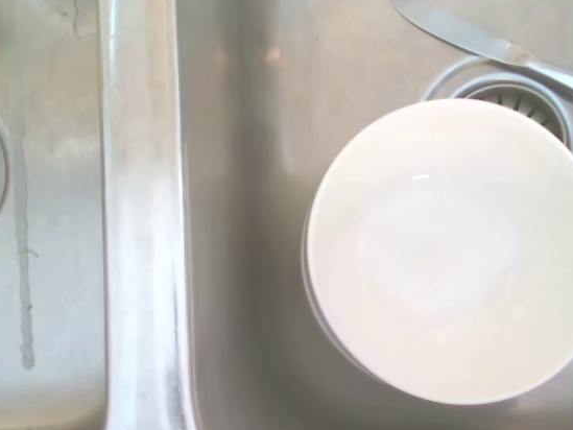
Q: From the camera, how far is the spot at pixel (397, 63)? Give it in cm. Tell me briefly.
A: About 43.1 centimetres.
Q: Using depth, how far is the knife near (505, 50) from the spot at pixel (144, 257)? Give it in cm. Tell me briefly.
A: Around 31.5 centimetres.
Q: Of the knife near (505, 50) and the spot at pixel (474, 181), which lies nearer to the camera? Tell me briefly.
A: It's the spot at pixel (474, 181).
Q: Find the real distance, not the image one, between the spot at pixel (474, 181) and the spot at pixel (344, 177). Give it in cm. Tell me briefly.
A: They're about 7.5 centimetres apart.
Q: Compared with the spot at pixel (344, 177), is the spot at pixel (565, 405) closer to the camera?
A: no
